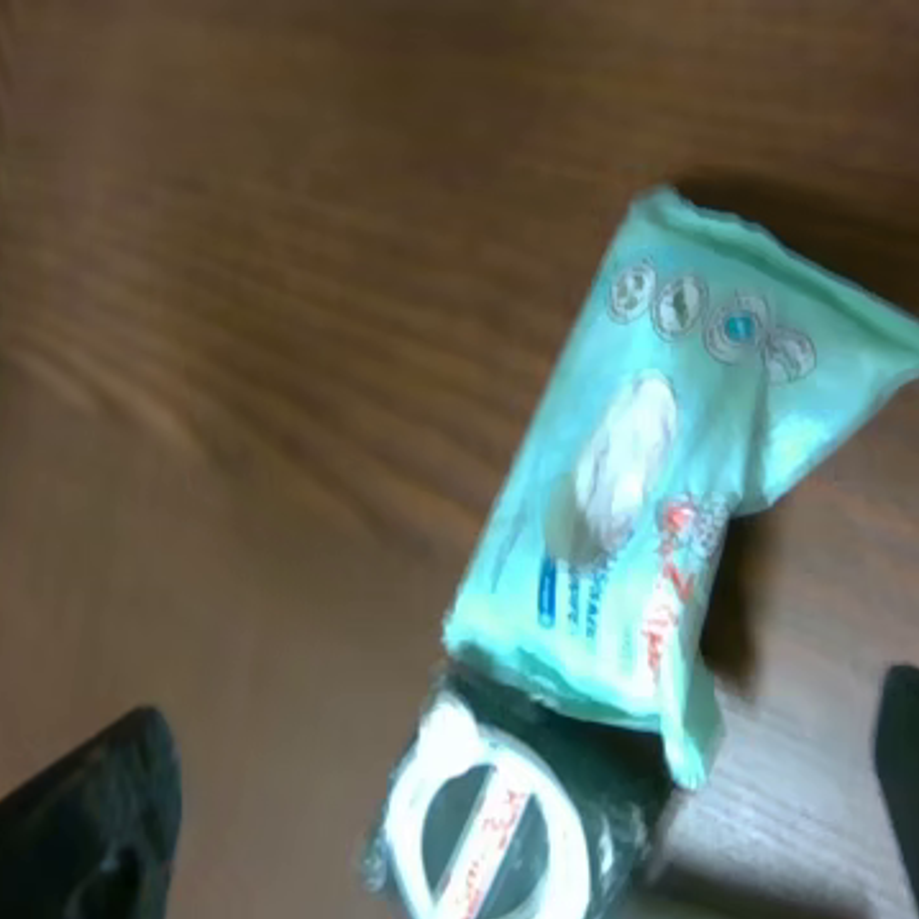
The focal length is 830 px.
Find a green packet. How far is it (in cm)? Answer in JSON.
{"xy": [733, 359], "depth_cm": 16.2}
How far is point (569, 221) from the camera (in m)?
0.22
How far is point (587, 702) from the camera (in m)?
0.19
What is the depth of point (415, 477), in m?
0.24
